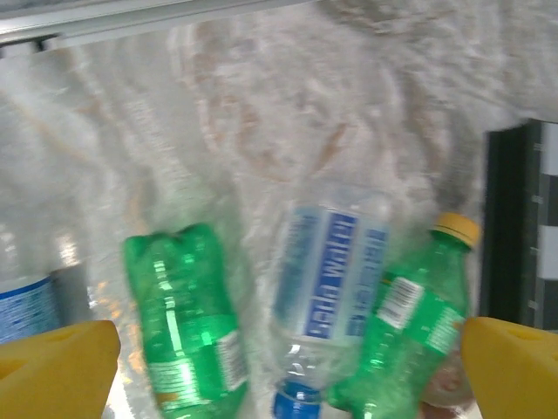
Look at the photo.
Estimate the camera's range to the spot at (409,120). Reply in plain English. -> 28.2 cm from the camera.
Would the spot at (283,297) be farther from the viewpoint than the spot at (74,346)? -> Yes
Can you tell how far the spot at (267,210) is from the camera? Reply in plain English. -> I'd say 25.7 cm.
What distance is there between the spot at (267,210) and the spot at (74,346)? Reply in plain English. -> About 18.7 cm.
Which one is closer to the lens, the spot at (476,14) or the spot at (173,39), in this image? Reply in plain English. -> The spot at (173,39) is in front.
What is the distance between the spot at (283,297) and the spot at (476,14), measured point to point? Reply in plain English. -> Around 29.4 cm, point to point.
